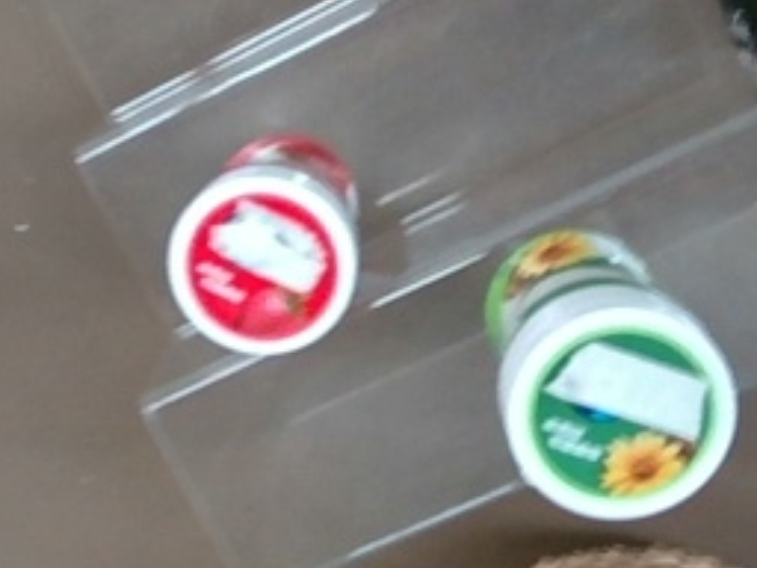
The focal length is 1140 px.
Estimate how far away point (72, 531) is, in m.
0.546
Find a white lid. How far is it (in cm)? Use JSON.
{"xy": [264, 247], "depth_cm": 33.0}
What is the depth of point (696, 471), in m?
0.273
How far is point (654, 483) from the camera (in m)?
0.274
